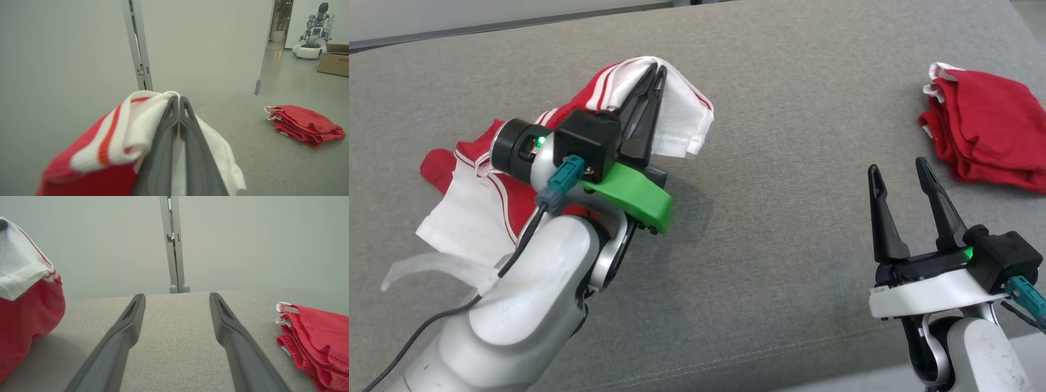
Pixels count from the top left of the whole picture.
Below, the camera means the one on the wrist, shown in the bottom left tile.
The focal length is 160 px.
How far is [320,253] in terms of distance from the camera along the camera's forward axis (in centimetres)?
73.5

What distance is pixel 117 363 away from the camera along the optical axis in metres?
0.066

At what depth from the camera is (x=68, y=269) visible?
86.5 centimetres

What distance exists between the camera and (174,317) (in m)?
0.389

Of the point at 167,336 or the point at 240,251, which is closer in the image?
the point at 167,336

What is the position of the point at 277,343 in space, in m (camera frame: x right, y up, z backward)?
(0.180, -0.086, -0.290)

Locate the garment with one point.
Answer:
[10,321]

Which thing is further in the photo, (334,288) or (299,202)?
(334,288)

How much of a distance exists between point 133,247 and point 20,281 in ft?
2.183

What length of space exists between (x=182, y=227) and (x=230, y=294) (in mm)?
421

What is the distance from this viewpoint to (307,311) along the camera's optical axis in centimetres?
27.0

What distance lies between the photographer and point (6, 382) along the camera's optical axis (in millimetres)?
273

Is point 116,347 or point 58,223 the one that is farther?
point 58,223

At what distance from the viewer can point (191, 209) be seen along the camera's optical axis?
690mm

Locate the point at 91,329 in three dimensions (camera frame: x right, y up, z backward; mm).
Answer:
(-195, -83, -380)

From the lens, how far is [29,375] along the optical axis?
0.283 meters

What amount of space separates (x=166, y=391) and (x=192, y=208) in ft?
2.247

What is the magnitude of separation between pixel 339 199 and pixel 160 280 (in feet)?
2.808
